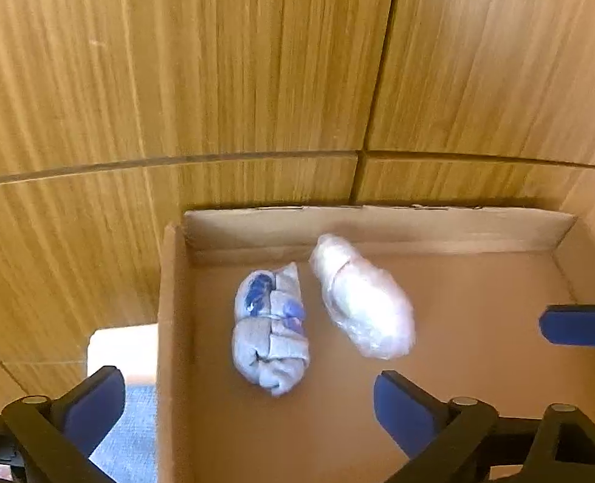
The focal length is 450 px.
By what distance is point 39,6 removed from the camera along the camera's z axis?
155 mm

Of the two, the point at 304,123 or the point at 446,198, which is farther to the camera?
the point at 446,198

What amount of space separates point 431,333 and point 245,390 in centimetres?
12.5

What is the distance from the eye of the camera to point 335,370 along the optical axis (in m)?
0.26

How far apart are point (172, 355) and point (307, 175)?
0.431 feet

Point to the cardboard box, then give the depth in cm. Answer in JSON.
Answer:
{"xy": [436, 228], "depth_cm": 31.5}

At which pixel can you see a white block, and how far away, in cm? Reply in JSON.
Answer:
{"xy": [123, 353], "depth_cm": 26.4}

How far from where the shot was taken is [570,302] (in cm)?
31.4

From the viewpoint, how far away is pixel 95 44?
0.18 meters

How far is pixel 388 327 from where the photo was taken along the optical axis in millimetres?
249

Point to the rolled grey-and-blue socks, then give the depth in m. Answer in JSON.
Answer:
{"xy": [270, 332], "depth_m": 0.244}

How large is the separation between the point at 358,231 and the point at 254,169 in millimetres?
87

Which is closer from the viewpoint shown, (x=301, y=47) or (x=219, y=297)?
(x=301, y=47)

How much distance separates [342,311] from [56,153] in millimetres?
183

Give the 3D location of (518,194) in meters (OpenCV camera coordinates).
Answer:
(0.178, -0.039, 0.339)

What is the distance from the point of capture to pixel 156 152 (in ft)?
0.77

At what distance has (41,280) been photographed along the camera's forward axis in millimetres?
284

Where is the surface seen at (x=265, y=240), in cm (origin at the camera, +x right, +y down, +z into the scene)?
(-2.0, -0.1, 29.4)

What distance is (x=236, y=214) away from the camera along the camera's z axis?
28.0 cm

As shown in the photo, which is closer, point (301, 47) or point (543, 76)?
point (301, 47)
